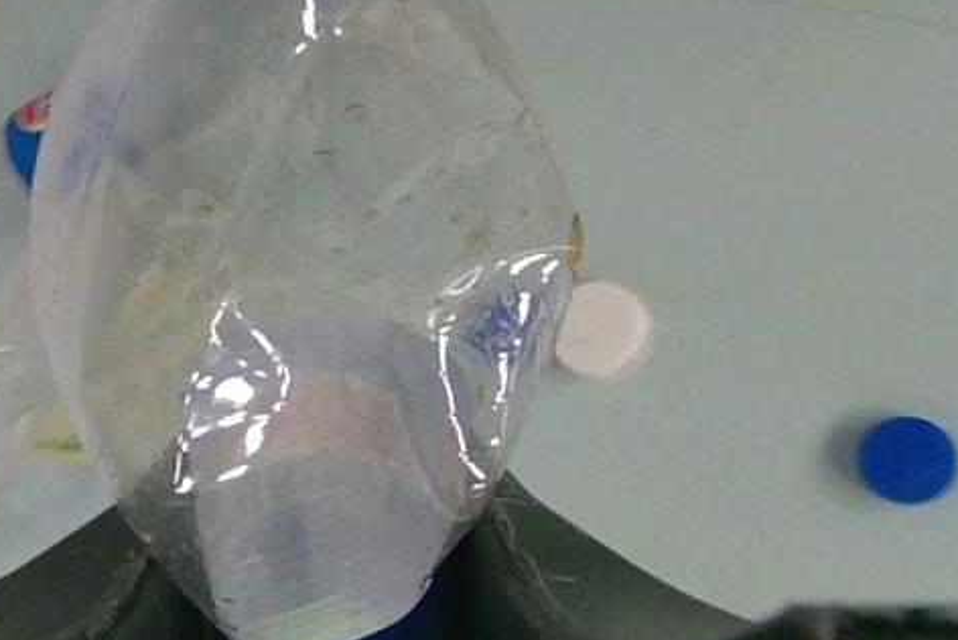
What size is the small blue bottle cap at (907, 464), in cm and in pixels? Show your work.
Actual size ≈ 2.9 cm
Endpoints: (907, 417), (907, 502)
Size in pixels = 502 − 417 = 85 px
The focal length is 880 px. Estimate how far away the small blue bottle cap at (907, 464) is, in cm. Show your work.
Depth = focal length × actual size ÷ size in pixels = 880 × 2.9 ÷ 85 = 30.0 cm
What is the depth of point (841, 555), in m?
0.31
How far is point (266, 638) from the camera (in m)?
0.09
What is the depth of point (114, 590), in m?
0.08
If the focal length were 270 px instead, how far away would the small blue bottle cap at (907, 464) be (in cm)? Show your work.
Depth = focal length × actual size ÷ size in pixels = 270 × 2.9 ÷ 85 = 9.2 cm
